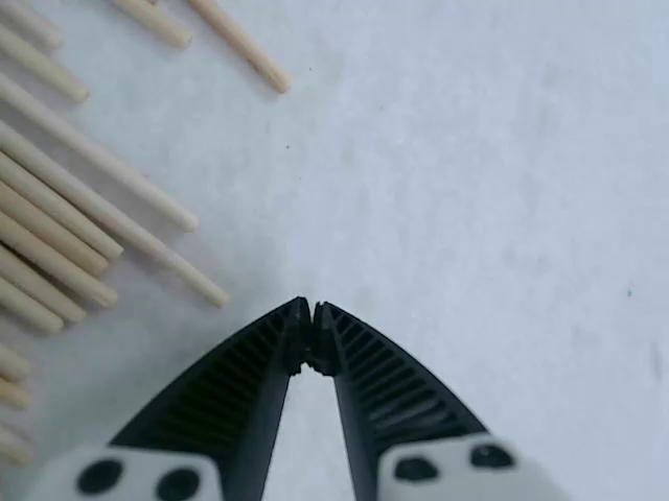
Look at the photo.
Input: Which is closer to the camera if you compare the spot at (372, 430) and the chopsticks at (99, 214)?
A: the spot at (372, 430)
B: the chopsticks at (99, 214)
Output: A: the spot at (372, 430)
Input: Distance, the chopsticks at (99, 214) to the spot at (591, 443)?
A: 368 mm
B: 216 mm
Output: B: 216 mm
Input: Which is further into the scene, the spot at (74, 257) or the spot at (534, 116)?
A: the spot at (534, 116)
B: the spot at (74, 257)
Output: A: the spot at (534, 116)
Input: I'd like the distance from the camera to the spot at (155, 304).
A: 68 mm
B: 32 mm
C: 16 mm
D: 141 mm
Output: D: 141 mm
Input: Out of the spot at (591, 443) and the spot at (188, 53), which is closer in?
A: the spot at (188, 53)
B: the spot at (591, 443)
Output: A: the spot at (188, 53)
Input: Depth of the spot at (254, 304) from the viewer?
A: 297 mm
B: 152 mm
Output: B: 152 mm
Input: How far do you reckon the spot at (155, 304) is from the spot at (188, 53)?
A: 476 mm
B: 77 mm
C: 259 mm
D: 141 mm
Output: B: 77 mm
